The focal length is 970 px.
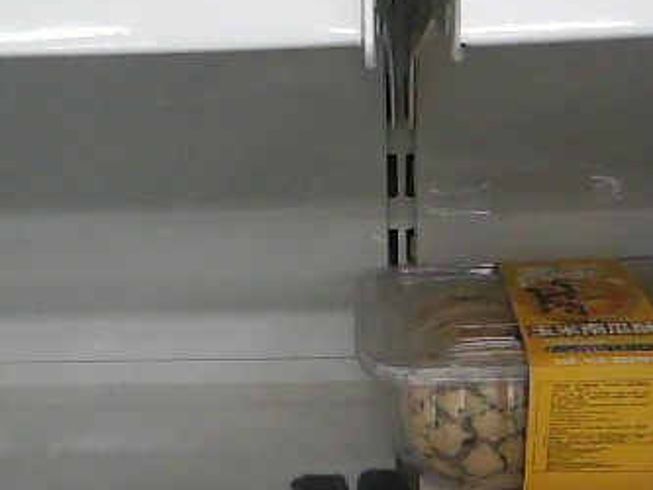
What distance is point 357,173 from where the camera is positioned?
1.997 ft

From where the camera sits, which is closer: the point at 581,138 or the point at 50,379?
the point at 581,138

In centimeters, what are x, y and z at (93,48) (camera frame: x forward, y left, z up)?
(23.9, 5.7, 4.8)

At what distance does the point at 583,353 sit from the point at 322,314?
0.715 ft

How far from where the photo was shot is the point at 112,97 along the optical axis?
1.982 feet

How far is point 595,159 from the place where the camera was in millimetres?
593

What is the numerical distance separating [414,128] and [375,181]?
4.1 cm

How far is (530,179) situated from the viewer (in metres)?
0.601

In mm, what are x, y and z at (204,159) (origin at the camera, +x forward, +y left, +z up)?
(613, 77, 53)

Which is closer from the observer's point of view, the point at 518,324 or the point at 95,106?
the point at 518,324

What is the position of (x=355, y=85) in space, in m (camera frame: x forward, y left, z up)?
(0.589, -0.018, 0.096)

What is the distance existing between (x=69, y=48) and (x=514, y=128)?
0.394m

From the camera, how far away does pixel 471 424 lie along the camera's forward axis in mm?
500

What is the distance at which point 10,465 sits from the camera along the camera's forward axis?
0.584m

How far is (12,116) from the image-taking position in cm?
61.4

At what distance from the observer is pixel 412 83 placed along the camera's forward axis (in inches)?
22.98

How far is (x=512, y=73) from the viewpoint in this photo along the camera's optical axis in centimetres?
57.9

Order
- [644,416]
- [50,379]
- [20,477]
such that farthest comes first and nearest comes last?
[50,379] > [20,477] > [644,416]

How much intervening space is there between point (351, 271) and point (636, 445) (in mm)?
222

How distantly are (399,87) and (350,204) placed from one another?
8.1 cm

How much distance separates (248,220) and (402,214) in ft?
0.328

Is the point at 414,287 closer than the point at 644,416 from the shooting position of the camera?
No

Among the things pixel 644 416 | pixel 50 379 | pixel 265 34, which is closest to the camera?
pixel 265 34
